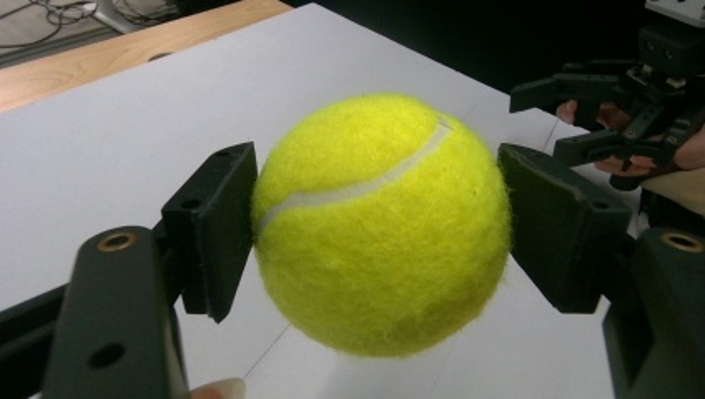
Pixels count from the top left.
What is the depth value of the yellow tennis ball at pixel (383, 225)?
7.4 centimeters

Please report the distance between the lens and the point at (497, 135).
41.5 centimeters

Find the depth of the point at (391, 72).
46.9 centimeters

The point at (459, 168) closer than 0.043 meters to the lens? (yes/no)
no

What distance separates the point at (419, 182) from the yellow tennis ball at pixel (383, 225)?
1.2 centimeters

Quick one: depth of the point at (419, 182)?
7.4 centimeters

